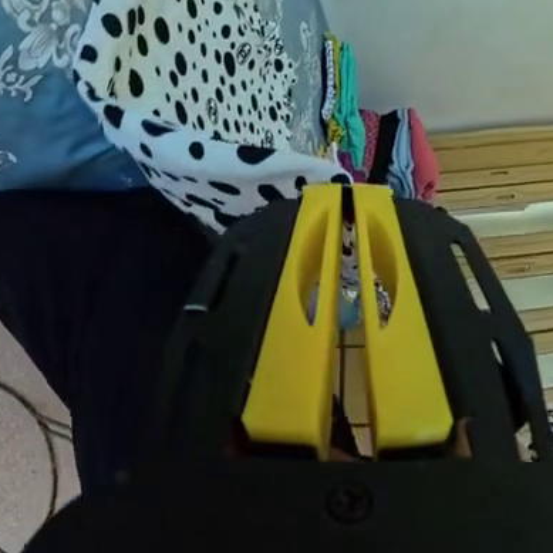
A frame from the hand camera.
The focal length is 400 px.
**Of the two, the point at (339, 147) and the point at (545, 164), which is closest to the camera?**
The point at (339, 147)

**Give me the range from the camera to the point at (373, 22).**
Approximately 1.51 metres

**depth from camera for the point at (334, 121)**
Approximately 1.34 metres

